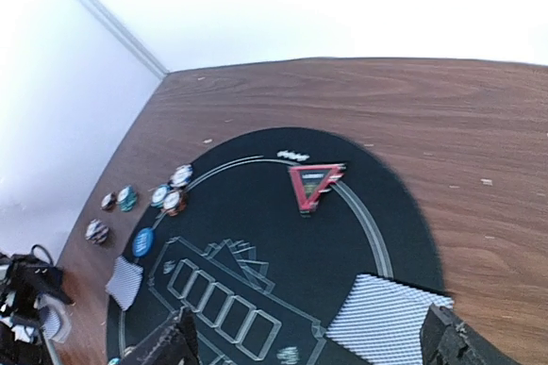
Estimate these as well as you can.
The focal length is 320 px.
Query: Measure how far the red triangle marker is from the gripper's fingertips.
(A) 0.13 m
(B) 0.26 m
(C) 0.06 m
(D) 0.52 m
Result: (B) 0.26 m
